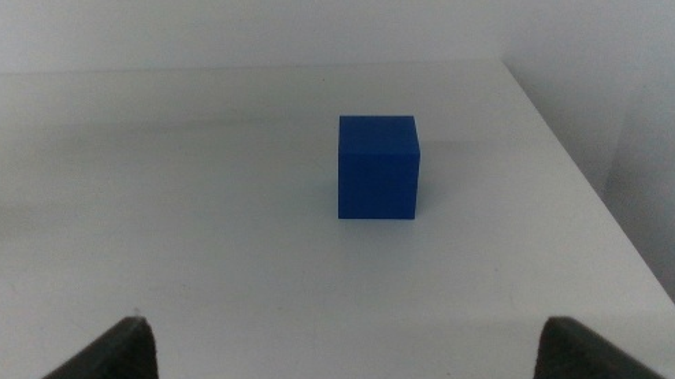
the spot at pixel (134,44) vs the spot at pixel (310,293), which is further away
spot at pixel (134,44)

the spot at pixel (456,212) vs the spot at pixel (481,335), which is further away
spot at pixel (456,212)

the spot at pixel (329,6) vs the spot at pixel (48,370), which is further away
spot at pixel (329,6)

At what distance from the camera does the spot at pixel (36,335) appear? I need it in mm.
308

